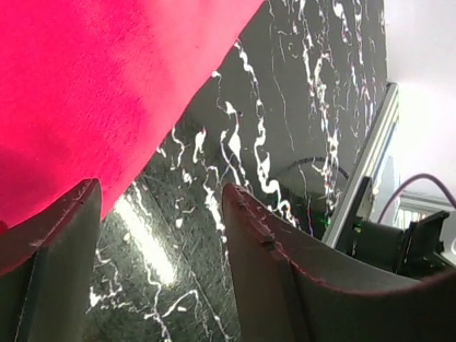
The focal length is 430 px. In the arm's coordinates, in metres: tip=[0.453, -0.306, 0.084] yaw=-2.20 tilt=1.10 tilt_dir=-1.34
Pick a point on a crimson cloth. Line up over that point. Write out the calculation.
Crimson cloth: at (23, 25)
Going straight down, the gripper lands at: (90, 176)
Error right in the picture ≈ -0.028 m
Error up in the picture ≈ 0.057 m
Picture right, in the arm's axes = (cos(yaw), sin(yaw)) = (cos(-2.20), sin(-2.20)) = (-0.589, -0.808)
Picture up, in the arm's axes = (-sin(yaw), cos(yaw)) = (0.808, -0.589)
Move = error right × picture right + error up × picture up = -0.028 × (-0.589, -0.808) + 0.057 × (0.808, -0.589) = (0.063, -0.011) m
Goal = tip + move = (0.453, -0.306) + (0.063, -0.011) = (0.516, -0.317) m
Length of the move = √(0.063² + (-0.011)²) = 0.064 m
Lined up before moving (within 0.02 m)? 0.064 ≥ 0.02, so no
